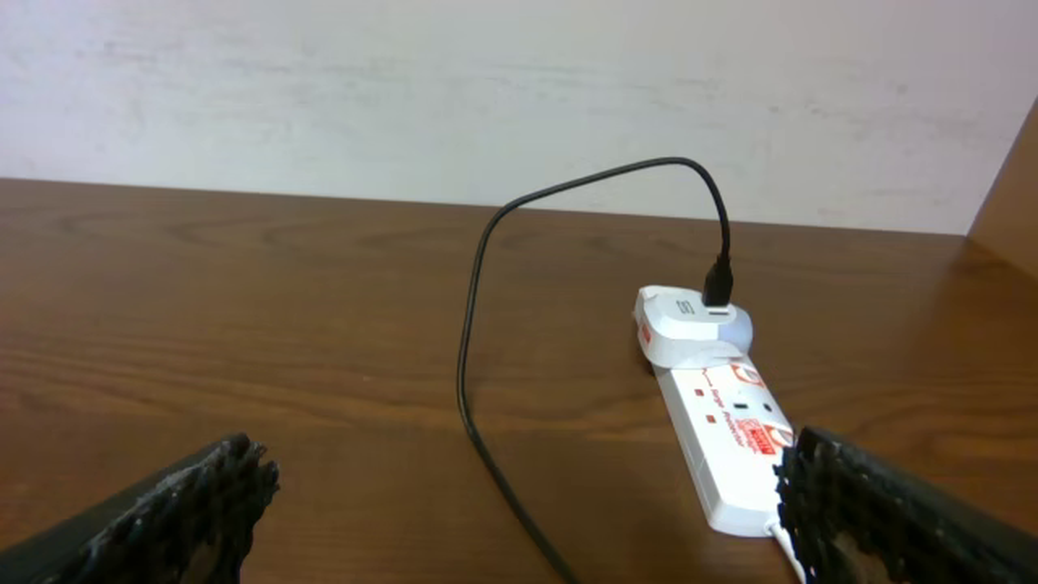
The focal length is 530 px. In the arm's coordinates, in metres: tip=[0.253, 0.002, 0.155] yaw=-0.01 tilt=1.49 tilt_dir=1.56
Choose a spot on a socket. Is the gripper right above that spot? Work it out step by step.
Socket: at (724, 430)
Going straight down, the gripper lands: below the picture
Gap right in the picture ~ 0.122 m
Gap up in the picture ~ 0.156 m
Picture right, in the arm's axes = (cos(yaw), sin(yaw)) = (cos(-0.01), sin(-0.01)) = (1.000, -0.010)
Picture up, in the arm's axes = (-sin(yaw), cos(yaw)) = (0.010, 1.000)
Move = gap right * picture right + gap up * picture up = 0.122 * (1.000, -0.010) + 0.156 * (0.010, 1.000) = (0.124, 0.155) m
Goal = tip + move = (0.253, 0.002) + (0.124, 0.155) = (0.377, 0.157) m
Length of the move = sqrt(0.124**2 + 0.155**2) = 0.198 m
Lined up (within 0.02 m)? 0.198 >= 0.02, so no
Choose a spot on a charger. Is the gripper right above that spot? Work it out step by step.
Charger: at (688, 330)
Going straight down, the gripper lands: below the picture
Gap right in the picture ~ 0.112 m
Gap up in the picture ~ 0.213 m
Picture right, in the arm's axes = (cos(yaw), sin(yaw)) = (cos(-0.01), sin(-0.01)) = (1.000, -0.010)
Picture up, in the arm's axes = (-sin(yaw), cos(yaw)) = (0.010, 1.000)
Move = gap right * picture right + gap up * picture up = 0.112 * (1.000, -0.010) + 0.213 * (0.010, 1.000) = (0.114, 0.212) m
Goal = tip + move = (0.253, 0.002) + (0.114, 0.212) = (0.367, 0.214) m
Length of the move = sqrt(0.114**2 + 0.212**2) = 0.241 m
Lined up (within 0.02 m)? 0.241 >= 0.02, so no
